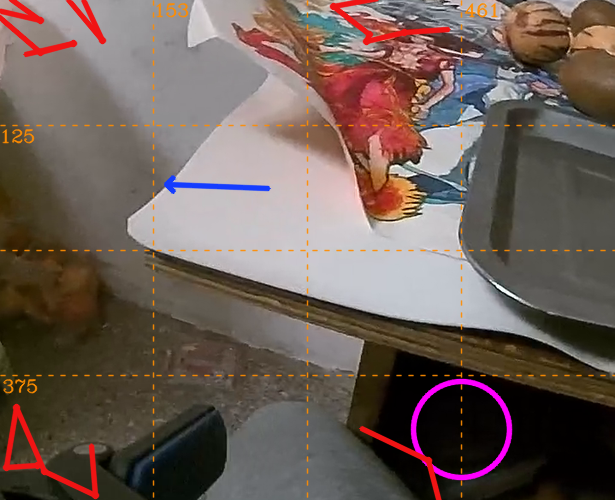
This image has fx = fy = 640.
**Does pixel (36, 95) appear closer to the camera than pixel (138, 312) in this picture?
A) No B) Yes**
B) Yes

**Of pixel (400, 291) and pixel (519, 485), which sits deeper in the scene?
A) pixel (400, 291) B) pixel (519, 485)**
B) pixel (519, 485)

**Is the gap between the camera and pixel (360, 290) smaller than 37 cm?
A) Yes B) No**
A) Yes

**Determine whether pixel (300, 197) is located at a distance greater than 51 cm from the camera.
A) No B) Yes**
A) No

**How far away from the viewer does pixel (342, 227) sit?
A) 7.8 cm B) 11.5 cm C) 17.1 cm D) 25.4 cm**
D) 25.4 cm

